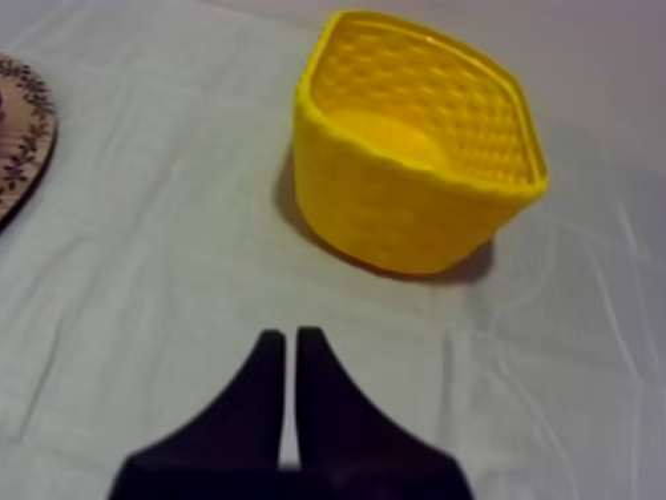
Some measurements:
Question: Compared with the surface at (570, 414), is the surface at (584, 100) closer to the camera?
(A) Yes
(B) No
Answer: B

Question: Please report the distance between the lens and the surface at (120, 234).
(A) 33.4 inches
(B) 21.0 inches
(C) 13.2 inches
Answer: C

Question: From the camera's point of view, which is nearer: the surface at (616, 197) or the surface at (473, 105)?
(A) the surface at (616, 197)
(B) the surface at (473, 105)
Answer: B

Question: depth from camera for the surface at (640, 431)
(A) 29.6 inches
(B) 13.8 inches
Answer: B

